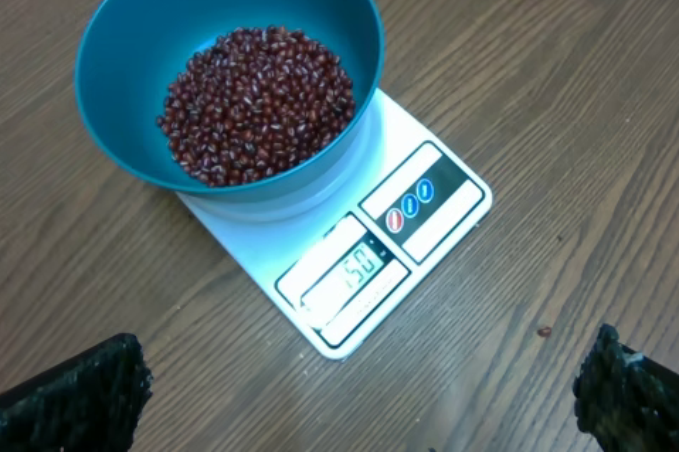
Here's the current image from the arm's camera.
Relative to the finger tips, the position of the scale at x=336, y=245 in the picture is higher.
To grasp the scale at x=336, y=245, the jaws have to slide left.
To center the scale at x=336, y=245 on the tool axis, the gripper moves 2.2 centimeters left and 8.4 centimeters down.
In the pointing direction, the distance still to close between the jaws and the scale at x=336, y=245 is 17.9 centimeters.
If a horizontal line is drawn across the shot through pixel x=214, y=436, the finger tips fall above it.
